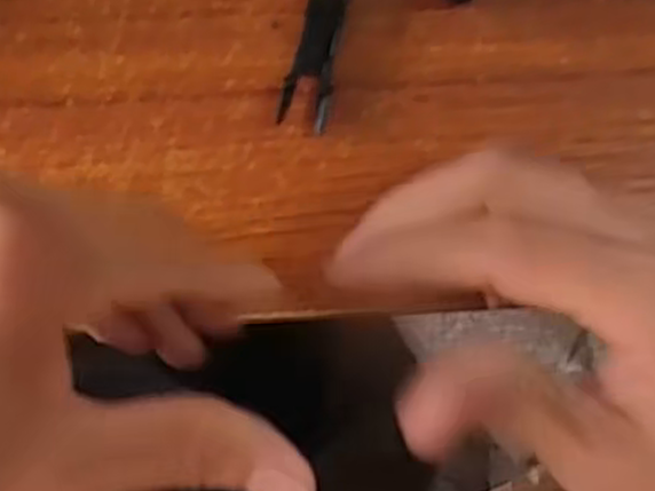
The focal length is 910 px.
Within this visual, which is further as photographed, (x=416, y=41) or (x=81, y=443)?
(x=416, y=41)

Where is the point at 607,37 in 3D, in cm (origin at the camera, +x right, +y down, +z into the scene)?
(8.0, -6.0, 27.1)

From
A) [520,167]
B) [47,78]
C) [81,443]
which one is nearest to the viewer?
[81,443]

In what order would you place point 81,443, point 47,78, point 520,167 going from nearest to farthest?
point 81,443 < point 520,167 < point 47,78

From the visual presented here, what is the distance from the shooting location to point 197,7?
0.845 feet

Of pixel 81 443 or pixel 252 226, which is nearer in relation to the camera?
pixel 81 443

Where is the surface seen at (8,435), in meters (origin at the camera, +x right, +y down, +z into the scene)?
(-0.055, 0.033, 0.152)

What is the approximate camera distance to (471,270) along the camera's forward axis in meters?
0.202

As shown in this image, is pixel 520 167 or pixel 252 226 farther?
pixel 252 226

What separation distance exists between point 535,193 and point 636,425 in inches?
2.11

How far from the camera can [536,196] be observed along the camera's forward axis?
207mm

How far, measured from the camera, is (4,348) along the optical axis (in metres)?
0.149

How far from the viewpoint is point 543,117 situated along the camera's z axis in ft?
0.876

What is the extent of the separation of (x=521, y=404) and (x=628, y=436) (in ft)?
0.078

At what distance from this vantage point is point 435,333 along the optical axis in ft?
1.237

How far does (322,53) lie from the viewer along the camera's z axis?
0.255m

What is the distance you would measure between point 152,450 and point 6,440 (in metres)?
0.029

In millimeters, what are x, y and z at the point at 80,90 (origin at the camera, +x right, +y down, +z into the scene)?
(-70, -44, 251)

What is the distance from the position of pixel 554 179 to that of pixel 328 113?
7.3 cm

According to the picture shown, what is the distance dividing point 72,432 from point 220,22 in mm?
138

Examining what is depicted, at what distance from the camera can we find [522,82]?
0.267 metres

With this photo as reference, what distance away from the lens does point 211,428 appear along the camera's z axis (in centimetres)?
17.7

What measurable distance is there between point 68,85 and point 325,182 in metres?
0.078
